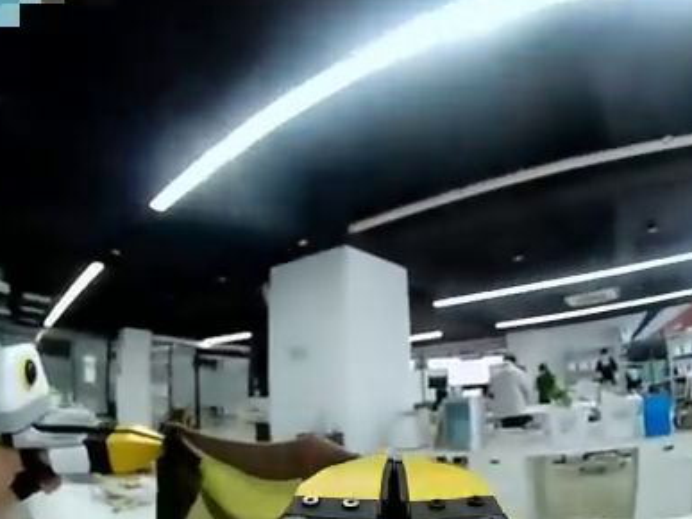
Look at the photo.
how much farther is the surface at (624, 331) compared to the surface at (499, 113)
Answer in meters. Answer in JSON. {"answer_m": 3.15}
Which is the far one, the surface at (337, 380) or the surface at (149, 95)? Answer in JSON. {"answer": "surface at (337, 380)"}
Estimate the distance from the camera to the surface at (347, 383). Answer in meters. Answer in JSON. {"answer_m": 3.08}
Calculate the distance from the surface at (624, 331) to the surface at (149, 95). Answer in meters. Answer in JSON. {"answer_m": 7.63}
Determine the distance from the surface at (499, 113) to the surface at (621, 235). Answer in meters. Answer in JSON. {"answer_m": 2.49}
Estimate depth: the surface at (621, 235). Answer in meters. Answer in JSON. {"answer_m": 3.51}
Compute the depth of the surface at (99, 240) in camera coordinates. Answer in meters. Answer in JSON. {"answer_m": 3.88}
